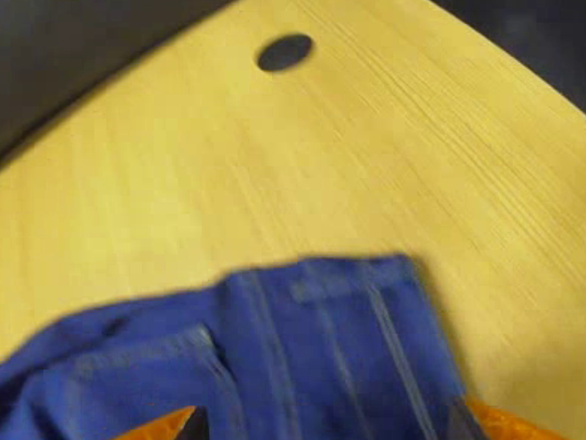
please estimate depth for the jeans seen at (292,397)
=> 22.0 cm
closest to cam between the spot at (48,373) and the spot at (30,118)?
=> The spot at (48,373)
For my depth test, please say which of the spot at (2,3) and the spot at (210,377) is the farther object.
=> The spot at (2,3)
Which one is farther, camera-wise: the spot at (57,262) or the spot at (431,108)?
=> The spot at (57,262)
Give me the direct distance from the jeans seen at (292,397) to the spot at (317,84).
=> 28.2 cm
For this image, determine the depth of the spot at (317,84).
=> 38.7 cm
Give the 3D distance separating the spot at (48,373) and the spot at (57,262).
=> 17.3 cm
